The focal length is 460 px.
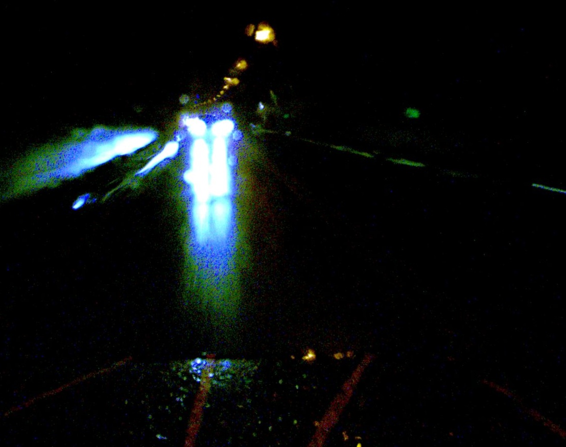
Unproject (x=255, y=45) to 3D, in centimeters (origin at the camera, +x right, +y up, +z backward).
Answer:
(-132, 886, -2243)

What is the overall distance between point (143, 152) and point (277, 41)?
8.40 m

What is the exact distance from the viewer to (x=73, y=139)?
10.9 metres

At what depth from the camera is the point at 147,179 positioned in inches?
478

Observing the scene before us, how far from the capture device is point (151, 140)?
2401 cm

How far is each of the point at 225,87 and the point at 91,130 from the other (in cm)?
5014

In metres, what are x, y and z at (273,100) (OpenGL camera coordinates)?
(-1.11, 13.20, -50.08)

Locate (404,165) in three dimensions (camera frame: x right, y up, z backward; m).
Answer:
(3.29, 1.62, -13.49)

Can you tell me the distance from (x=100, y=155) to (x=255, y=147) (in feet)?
29.2

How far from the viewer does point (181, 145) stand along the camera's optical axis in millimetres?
25938

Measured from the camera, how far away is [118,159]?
1536cm

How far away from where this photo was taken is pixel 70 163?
10.5m

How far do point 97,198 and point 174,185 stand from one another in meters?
2.53

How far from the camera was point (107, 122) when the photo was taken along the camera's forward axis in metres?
14.3

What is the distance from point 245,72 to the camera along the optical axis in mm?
38766

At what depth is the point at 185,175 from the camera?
12.9 metres

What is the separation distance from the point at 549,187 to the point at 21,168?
10396 mm
